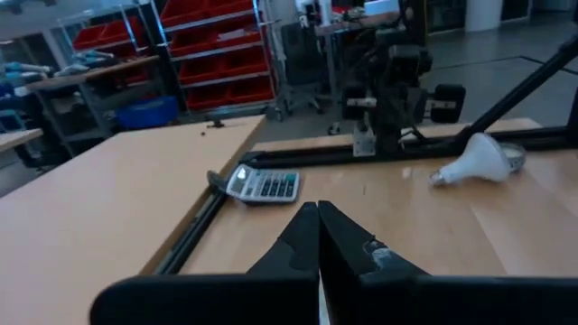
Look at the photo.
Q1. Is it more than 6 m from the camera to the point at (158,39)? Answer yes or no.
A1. No

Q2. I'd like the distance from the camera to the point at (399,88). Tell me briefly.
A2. 0.451 m or so.

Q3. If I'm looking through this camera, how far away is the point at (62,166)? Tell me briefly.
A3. Looks like 1.030 m.

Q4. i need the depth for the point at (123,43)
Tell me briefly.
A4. The depth is 3.700 m.

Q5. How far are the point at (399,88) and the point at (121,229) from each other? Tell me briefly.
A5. About 0.601 m.

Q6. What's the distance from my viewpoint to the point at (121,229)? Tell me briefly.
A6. Roughly 0.606 m.

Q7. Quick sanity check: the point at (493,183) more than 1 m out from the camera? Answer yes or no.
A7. No

